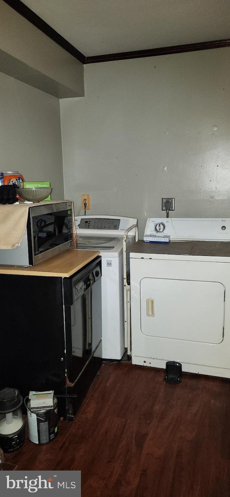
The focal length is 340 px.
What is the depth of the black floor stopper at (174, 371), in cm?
221.5
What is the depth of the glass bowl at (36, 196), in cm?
190.8
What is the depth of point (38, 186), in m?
1.942
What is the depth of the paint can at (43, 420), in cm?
169.2
